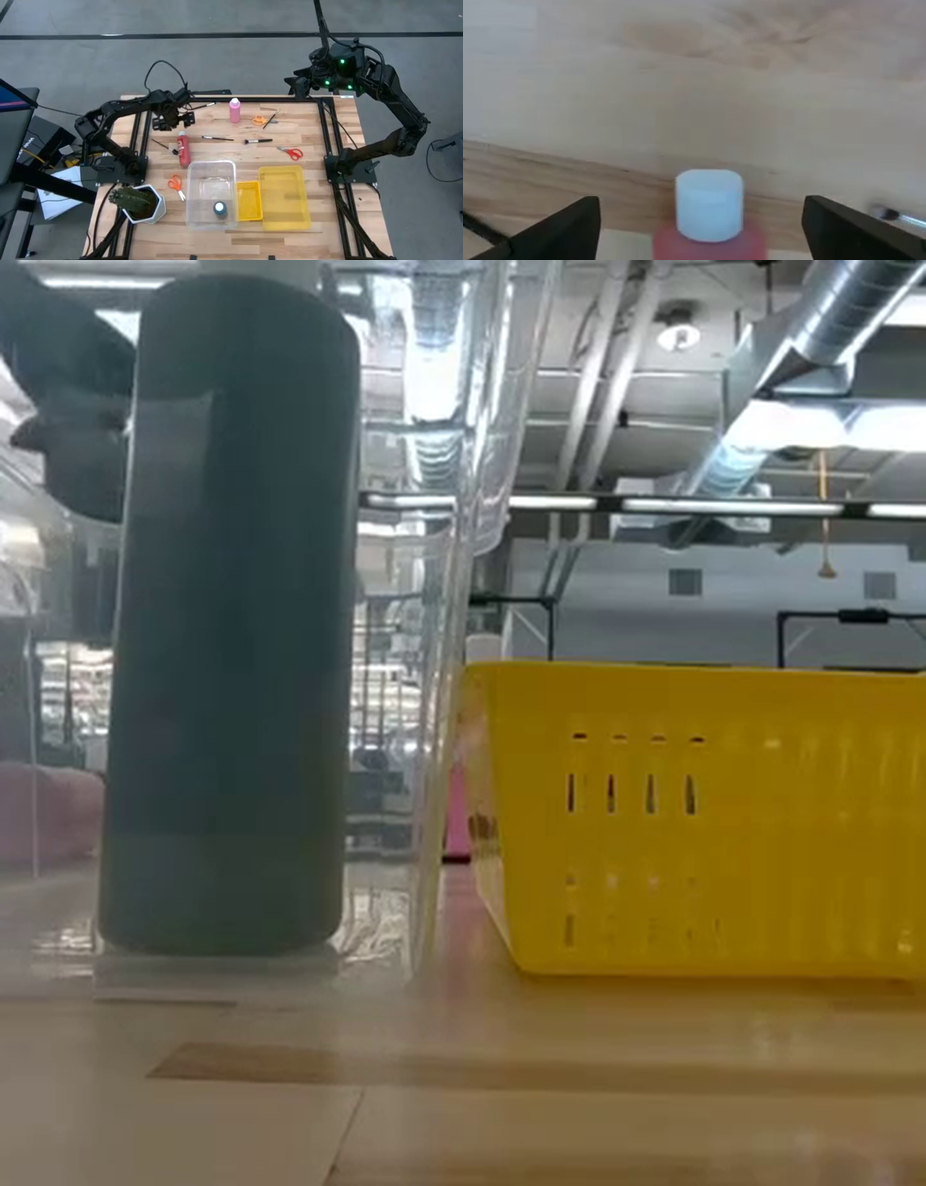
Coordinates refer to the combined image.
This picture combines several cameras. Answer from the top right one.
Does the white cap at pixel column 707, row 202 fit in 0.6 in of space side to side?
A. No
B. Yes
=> A
